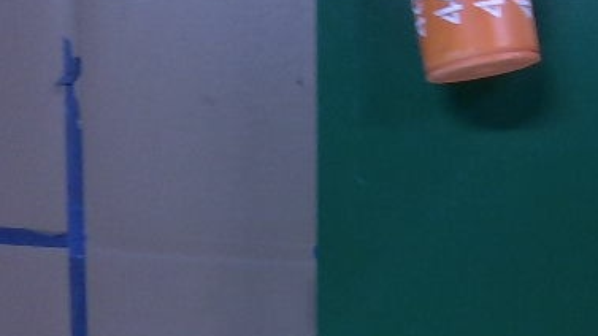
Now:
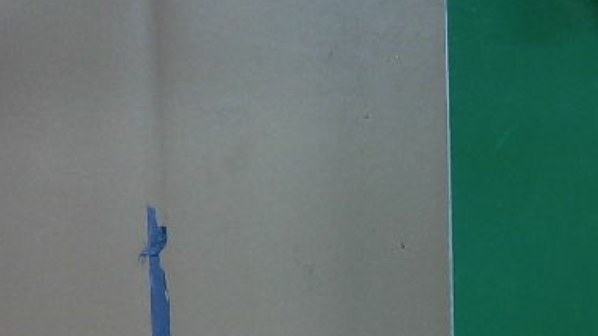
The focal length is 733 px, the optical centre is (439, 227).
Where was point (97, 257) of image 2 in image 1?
[15, 86]
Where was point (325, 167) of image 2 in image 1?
[229, 3]
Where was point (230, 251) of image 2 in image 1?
[139, 83]
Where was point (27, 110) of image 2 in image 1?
out of view
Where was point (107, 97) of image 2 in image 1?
out of view
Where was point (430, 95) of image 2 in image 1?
out of view
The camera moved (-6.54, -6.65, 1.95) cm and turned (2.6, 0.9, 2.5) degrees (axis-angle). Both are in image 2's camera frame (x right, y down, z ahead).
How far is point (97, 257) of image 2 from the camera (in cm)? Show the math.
In image 1: (15, 86)
Lens distortion: small
Without the rotation = (15, 86) rotated by (-2.6, -0.9, -2.5) degrees = (-2, 138)
Parallax in y = 138 − 257 = -119 px
Pixels from centre = 138 − 227 = -89 px
Depth = (focal length × move down − pixels from centre × move ahead) / parallax = (733 × (-6.65) − (-89) × 1.95) / (-119) = (-4874.45 − (-173.55)) / (-119) = -4700.9 / (-119) = 39.5 cm
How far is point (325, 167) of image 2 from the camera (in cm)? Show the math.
In image 1: (229, 3)
Lens distortion: small
Without the rotation = (229, 3) rotated by (-2.6, -0.9, -2.5) degrees = (210, 47)
Parallax in y = 47 − 167 = -120 px
Pixels from centre = 47 − 227 = -180 px
Depth = (focal length × move down − pixels from centre × move ahead) / parallax = (733 × (-6.65) − (-180) × 1.95) / (-120) = (-4874.45 − (-351)) / (-120) = -4523.45 / (-120) = 37.7 cm
